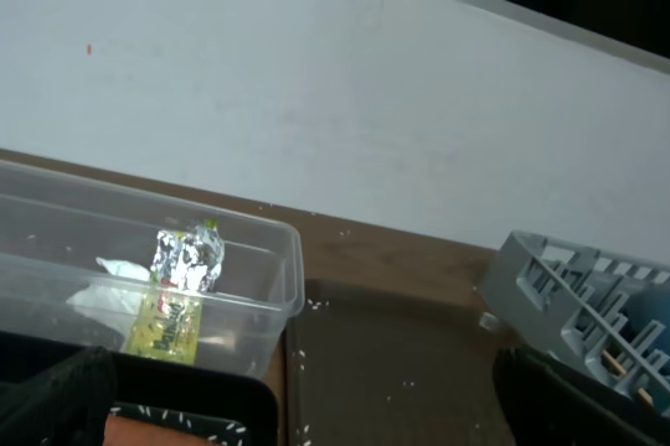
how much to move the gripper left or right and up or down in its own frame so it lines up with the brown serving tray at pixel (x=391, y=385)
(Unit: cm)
It's 8.0 centimetres right and 23.4 centimetres down in the gripper's frame.
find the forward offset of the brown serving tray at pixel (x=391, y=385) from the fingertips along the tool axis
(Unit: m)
The brown serving tray at pixel (x=391, y=385): 0.204 metres.
